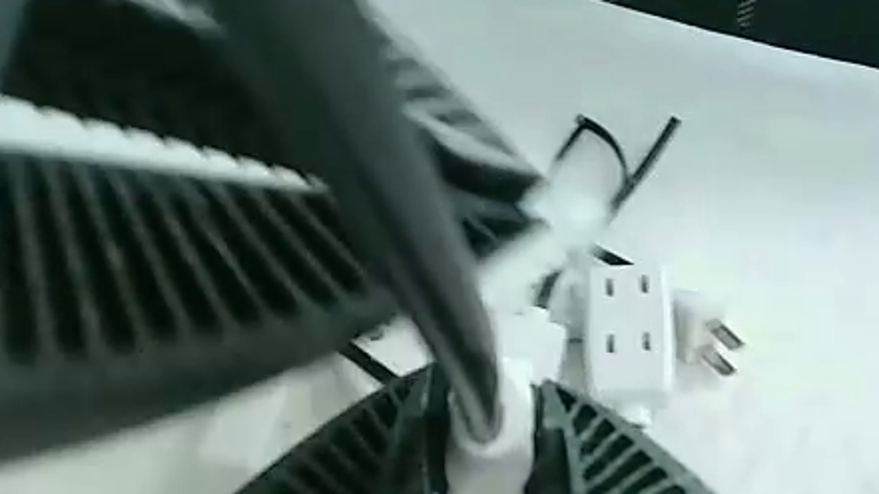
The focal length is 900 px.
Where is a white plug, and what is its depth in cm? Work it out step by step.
Pixel: (626, 297)
Edge pixels: (585, 338), (672, 338)
Size in pixels = 672 - 585 = 87 px
Actual size ≈ 3.2 cm
Distance from the camera = focal length · actual size / size in pixels = 900 · 3.2 / 87 = 33.1 cm
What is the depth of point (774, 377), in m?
0.319
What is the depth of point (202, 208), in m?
0.077
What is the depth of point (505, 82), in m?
0.474
